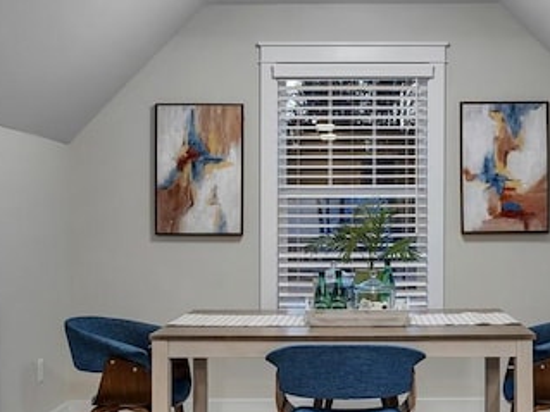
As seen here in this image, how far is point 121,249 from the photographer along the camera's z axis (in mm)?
4822

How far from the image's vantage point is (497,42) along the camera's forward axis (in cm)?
466

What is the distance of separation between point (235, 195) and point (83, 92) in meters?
1.03

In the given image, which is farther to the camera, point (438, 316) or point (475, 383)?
point (475, 383)

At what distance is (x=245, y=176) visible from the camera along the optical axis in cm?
479

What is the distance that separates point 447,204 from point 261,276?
1.20 metres

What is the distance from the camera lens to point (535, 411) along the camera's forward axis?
3.26m

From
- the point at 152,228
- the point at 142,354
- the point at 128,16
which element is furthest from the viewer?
the point at 152,228

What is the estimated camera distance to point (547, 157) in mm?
4561

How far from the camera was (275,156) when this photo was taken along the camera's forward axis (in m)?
4.77

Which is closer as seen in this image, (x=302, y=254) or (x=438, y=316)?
(x=438, y=316)

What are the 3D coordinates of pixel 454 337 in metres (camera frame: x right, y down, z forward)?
(0.73, 0.53, 3.17)

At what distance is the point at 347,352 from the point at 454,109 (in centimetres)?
230

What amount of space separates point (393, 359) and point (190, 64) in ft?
8.49

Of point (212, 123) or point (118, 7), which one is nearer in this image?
point (118, 7)

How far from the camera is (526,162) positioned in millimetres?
4579

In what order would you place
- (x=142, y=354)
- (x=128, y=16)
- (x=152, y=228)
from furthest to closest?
(x=152, y=228), (x=128, y=16), (x=142, y=354)

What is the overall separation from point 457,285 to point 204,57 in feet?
6.69

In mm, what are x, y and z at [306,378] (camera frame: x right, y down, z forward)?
(115, 630, 2888)

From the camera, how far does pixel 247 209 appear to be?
479 centimetres

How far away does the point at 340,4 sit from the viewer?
4726 mm

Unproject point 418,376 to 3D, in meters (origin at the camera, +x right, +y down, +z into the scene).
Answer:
(0.85, 1.02, 4.65)

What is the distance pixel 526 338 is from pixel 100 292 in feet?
8.76
